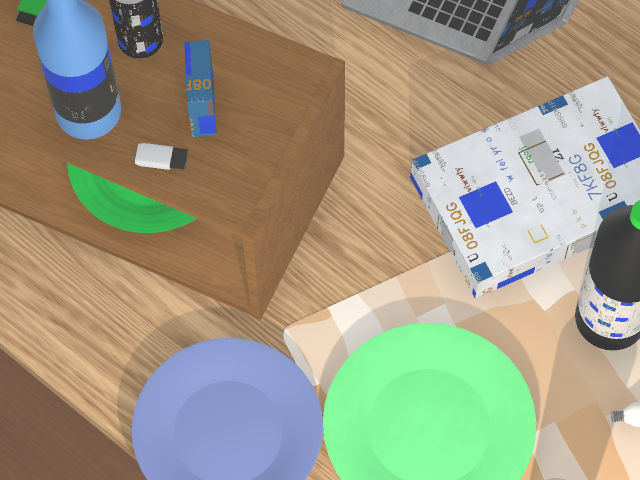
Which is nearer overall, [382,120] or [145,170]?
[145,170]

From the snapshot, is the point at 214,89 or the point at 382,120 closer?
the point at 214,89

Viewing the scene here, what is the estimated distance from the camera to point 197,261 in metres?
2.523

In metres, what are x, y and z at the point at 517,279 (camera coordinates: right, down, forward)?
(0.243, 0.049, 2.519)

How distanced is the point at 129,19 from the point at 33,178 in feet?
1.202

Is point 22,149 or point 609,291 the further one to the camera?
point 22,149

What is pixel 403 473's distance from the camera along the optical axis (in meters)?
2.420

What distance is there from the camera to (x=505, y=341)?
2490mm

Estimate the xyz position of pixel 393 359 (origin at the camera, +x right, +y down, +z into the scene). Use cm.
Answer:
(8.9, 14.4, 247.1)

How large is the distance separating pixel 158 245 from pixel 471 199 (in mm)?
391

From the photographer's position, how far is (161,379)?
2.455 meters

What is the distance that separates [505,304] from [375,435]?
0.234 meters

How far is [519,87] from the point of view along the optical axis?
2.631 meters

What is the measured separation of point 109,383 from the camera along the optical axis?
247.4 centimetres

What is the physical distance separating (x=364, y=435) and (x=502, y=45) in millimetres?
542

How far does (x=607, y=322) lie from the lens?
7.897 feet

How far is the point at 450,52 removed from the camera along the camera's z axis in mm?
2653

